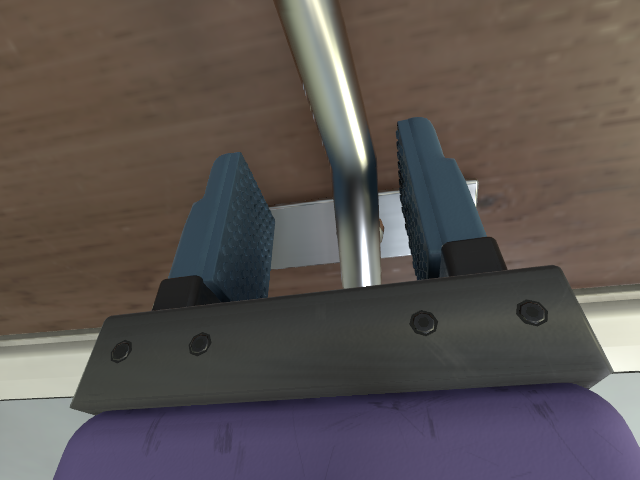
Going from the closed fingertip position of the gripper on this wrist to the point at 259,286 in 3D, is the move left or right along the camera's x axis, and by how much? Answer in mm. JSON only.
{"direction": "left", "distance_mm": 23}

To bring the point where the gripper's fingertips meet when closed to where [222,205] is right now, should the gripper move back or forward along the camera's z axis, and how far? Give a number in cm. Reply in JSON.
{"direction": "back", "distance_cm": 2.6}

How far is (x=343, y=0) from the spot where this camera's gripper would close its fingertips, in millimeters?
70

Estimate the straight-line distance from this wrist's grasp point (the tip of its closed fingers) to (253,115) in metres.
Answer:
0.06

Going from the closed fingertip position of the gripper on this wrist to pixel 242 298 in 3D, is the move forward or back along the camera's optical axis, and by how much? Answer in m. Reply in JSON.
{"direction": "back", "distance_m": 0.027}

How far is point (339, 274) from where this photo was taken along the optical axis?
21.2 centimetres

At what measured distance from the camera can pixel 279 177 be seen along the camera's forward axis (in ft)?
0.59

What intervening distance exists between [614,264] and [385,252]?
5.02 inches

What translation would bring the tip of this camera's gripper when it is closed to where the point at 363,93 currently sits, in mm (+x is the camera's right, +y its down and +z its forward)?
(16, -41, 24)

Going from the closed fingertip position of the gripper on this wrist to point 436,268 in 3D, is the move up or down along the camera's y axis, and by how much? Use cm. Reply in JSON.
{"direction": "down", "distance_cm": 3.0}

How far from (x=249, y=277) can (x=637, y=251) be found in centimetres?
20.9

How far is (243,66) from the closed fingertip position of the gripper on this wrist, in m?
0.07

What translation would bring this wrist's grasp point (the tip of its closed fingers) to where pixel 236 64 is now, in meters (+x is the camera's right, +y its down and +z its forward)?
(-0.039, -0.053, 0.021)

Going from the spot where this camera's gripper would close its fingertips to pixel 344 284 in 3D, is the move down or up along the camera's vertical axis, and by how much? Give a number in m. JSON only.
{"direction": "down", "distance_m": 0.040}

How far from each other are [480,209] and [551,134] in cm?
4.5

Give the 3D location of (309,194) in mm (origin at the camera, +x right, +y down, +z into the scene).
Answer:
(-6, -24, 183)

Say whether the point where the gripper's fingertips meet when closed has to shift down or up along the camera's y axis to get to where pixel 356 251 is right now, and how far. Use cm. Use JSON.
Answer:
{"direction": "down", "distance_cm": 2.7}

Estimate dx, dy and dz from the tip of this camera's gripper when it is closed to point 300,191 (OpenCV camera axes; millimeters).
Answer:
(-13, -2, 53)

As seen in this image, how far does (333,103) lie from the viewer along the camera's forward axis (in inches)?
3.76

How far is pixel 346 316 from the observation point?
0.07 meters
